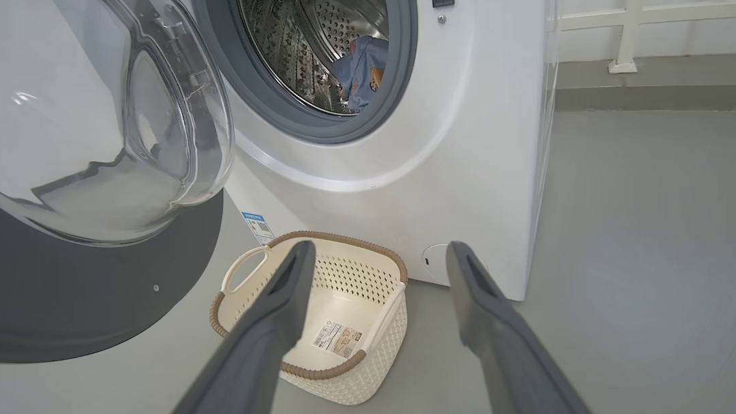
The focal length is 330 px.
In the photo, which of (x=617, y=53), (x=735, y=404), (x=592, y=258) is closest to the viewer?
(x=735, y=404)

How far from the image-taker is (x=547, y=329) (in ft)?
1.602

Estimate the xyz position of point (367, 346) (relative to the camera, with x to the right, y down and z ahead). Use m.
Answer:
(0.000, 0.155, 0.376)

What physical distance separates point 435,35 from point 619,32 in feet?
3.005

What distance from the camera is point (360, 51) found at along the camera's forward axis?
1.835ft

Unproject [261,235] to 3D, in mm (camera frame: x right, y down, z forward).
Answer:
(-238, 63, 750)

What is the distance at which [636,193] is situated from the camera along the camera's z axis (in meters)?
0.671

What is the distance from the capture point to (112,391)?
0.587m

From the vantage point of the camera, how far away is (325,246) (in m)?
0.590

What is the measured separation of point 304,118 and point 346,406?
0.422m

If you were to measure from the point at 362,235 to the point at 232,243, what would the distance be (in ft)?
1.493

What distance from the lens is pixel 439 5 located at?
31.8 centimetres

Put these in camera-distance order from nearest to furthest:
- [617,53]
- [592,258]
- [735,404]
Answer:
[735,404] < [592,258] < [617,53]

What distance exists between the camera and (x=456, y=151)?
0.395m

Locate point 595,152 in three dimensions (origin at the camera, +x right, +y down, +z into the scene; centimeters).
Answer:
(56.9, -13.6, 81.7)

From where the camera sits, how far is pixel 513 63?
0.308 metres

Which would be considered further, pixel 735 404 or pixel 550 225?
pixel 550 225

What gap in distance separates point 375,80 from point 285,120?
0.165m

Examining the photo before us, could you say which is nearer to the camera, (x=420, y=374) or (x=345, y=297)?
(x=420, y=374)

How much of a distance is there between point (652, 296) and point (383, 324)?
0.416 meters

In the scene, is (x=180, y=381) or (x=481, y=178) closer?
(x=481, y=178)

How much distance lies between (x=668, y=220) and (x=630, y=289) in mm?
202

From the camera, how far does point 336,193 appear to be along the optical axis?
0.537 m
